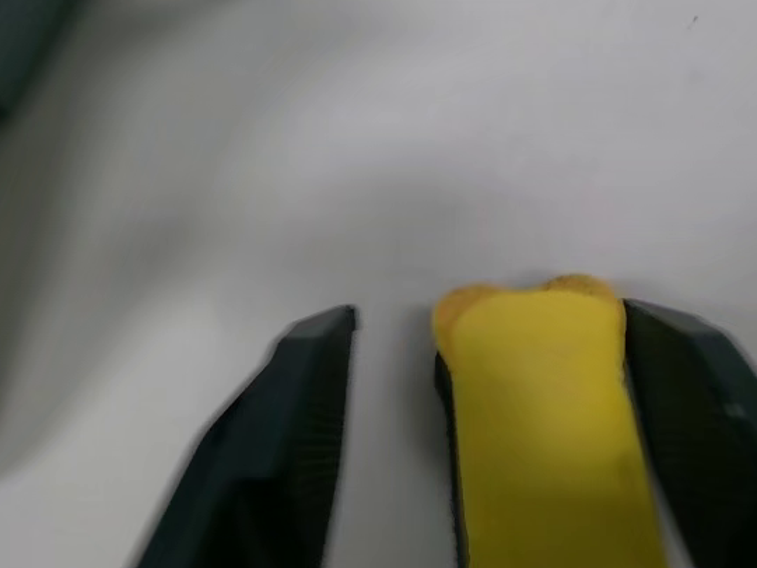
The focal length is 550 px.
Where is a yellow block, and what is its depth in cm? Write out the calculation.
Location: (554, 486)
Endpoints: (459, 460), (637, 439)
Span in pixels = √((637 - 459)² + (460 - 439)²) = 179 px
Actual span ≈ 2.9 cm
Depth = focal length · actual span / span in pixels = 550 · 2.9 / 179 = 8.9 cm
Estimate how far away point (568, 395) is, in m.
0.09
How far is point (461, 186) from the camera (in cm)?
13.9
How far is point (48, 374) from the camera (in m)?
0.12
